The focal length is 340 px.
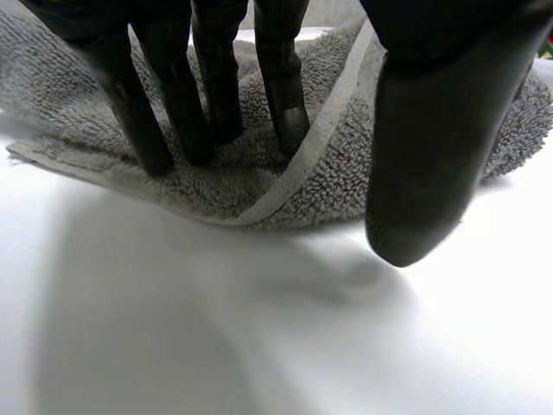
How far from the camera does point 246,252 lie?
0.397 feet

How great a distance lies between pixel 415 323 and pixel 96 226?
0.385 ft

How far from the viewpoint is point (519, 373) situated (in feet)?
0.303

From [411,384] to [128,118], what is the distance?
128 mm

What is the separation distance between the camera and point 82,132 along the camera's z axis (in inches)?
6.52

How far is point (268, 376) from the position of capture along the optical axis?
0.296 ft

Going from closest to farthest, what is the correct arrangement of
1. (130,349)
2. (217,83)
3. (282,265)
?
(130,349) < (282,265) < (217,83)

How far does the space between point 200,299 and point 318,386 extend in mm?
44

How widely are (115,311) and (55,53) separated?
0.138 metres

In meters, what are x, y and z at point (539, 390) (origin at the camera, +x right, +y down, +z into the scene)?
(0.069, 0.048, 0.089)

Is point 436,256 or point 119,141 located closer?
point 436,256

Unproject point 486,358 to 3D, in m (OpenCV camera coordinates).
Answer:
(0.059, 0.042, 0.095)

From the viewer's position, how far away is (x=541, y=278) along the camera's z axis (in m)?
0.115

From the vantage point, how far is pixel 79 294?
107 millimetres

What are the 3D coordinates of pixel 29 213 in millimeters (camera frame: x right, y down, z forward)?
(-98, 1, 133)

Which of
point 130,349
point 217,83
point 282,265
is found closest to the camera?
point 130,349

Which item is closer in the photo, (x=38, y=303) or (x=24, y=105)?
(x=38, y=303)

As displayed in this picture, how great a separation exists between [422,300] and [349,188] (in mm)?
45

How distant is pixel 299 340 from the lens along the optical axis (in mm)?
98

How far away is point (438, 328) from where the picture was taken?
101 millimetres

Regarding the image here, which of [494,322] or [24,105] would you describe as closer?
[494,322]

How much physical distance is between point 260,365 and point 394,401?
0.117ft

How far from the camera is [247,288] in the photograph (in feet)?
0.361
